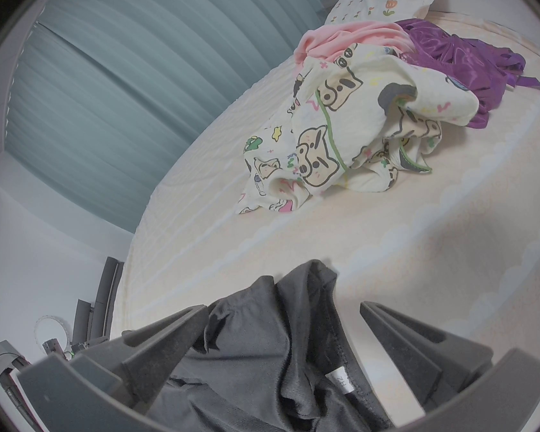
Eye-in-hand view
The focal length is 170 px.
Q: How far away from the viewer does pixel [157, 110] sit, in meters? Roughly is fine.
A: about 1.10 m
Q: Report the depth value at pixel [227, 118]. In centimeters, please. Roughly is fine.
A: about 71 cm
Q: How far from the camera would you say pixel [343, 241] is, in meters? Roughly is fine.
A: about 0.13 m
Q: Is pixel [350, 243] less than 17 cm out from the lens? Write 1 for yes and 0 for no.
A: 1
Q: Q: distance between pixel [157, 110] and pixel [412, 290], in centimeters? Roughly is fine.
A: about 172 cm
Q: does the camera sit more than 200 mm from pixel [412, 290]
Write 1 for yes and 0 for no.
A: 0
